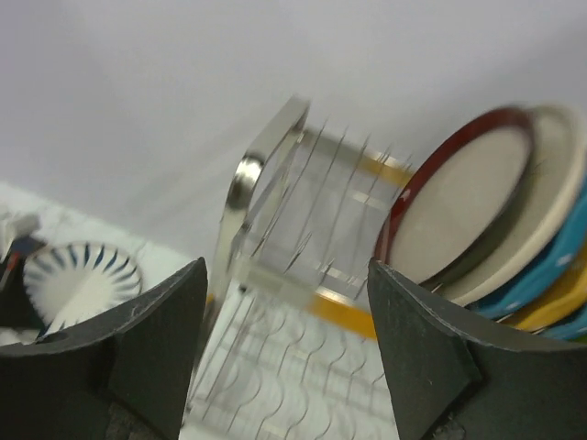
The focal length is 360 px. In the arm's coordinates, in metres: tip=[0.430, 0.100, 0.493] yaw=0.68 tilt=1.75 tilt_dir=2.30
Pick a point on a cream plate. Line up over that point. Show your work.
Cream plate: pixel (561, 139)
Going straight down, the gripper lands: below the image
Gap right in the image: about 0.195 m
Gap up in the image: about 0.137 m
Image right, in the arm's axes = (cos(yaw), sin(yaw)) = (cos(0.68), sin(0.68)) = (0.778, 0.629)
Image up, in the arm's axes = (-sin(yaw), cos(yaw)) = (-0.629, 0.778)
Move = gap right * image right + gap up * image up = 0.195 * (0.778, 0.629) + 0.137 * (-0.629, 0.778) = (0.066, 0.229) m
Goal = tip + move = (0.430, 0.100) + (0.066, 0.229) = (0.496, 0.329) m
Length of the move = sqrt(0.066^2 + 0.229^2) = 0.238 m
Lined up before the move (within 0.02 m)? 0.238 >= 0.02, so no
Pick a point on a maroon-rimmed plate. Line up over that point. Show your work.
Maroon-rimmed plate: pixel (459, 203)
Going straight down, the gripper lands: below the image
Gap right in the image: about 0.190 m
Gap up in the image: about 0.183 m
Image right, in the arm's axes = (cos(yaw), sin(yaw)) = (cos(0.68), sin(0.68)) = (0.778, 0.629)
Image up, in the arm's axes = (-sin(yaw), cos(yaw)) = (-0.629, 0.778)
Move = gap right * image right + gap up * image up = 0.190 * (0.778, 0.629) + 0.183 * (-0.629, 0.778) = (0.033, 0.262) m
Goal = tip + move = (0.430, 0.100) + (0.033, 0.262) = (0.463, 0.362) m
Length of the move = sqrt(0.033^2 + 0.262^2) = 0.264 m
Lined up before the move (within 0.02 m)? 0.264 >= 0.02, so no
